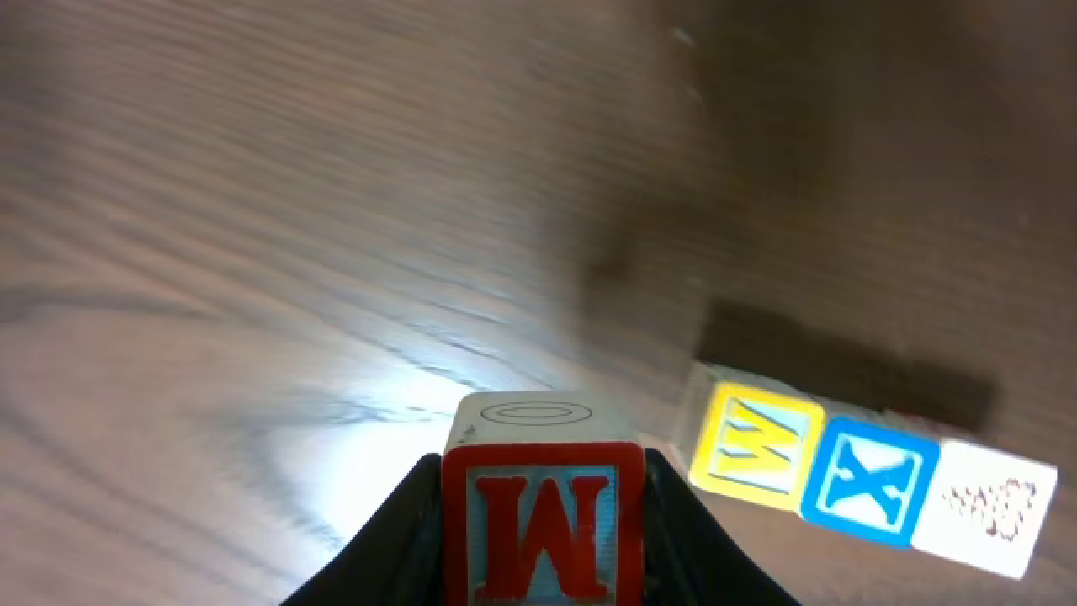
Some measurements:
Would cropping away the right half of this picture keep the blue block at x=877, y=462 in view?
=> no
Where should a robot be, right or left of the blue block at x=877, y=462, to push it away from the side edge of the picture it's nearest?
=> right
